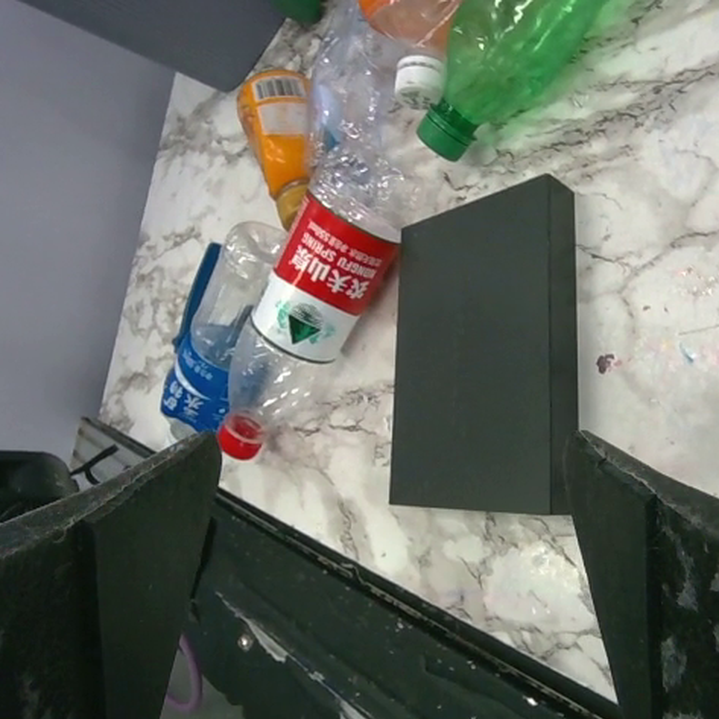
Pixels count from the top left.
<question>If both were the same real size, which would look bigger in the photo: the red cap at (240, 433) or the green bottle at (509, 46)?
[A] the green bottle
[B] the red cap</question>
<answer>[A] the green bottle</answer>
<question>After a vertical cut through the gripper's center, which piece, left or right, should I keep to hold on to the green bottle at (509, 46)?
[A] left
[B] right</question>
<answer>[B] right</answer>
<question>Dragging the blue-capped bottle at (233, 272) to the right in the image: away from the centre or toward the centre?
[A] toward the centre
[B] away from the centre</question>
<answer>[A] toward the centre</answer>
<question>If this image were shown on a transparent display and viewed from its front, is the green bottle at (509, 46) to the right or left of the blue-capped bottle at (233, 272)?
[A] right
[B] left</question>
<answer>[A] right</answer>
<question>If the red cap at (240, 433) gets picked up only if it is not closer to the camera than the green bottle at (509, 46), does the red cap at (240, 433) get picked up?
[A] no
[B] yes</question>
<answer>[B] yes</answer>
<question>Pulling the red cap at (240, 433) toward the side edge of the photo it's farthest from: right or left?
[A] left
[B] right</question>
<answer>[B] right</answer>
